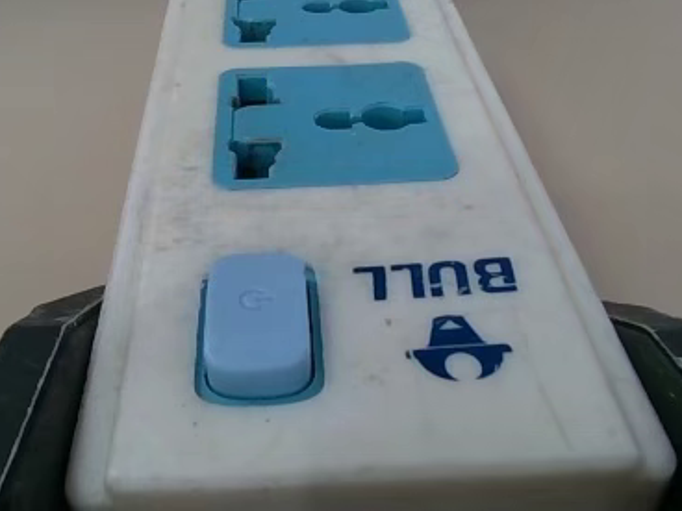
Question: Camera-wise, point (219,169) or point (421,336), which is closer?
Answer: Point (421,336).

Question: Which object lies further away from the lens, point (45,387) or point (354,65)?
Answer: Point (354,65).

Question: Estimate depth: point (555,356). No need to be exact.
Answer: Approximately 3 in.

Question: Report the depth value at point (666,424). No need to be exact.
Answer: Approximately 3 in.

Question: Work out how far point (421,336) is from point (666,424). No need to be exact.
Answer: Approximately 1 in.

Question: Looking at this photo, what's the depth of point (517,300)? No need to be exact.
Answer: Approximately 3 in.

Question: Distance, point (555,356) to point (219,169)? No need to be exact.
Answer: Approximately 2 in.

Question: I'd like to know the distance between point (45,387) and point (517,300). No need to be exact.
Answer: Approximately 2 in.

